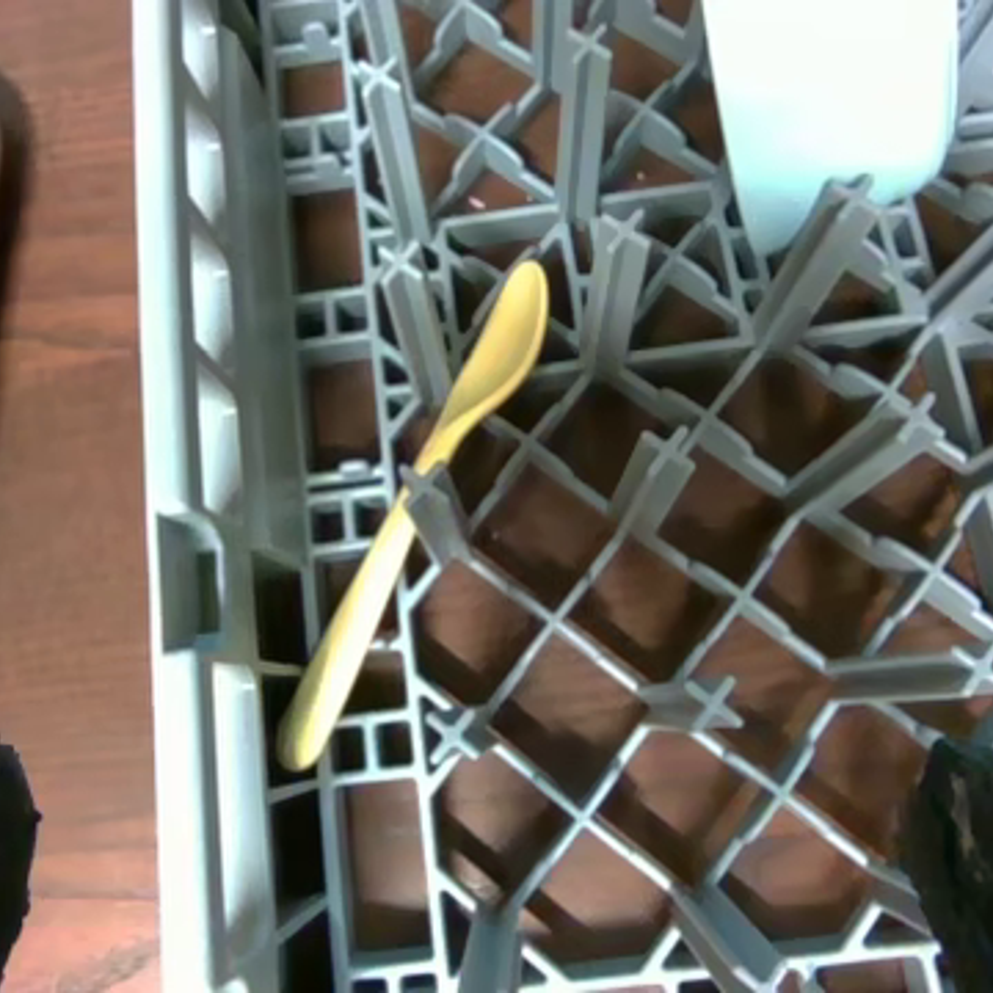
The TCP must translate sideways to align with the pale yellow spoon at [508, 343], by 1.4 cm right.
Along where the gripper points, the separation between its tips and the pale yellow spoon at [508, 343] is 18.0 cm.
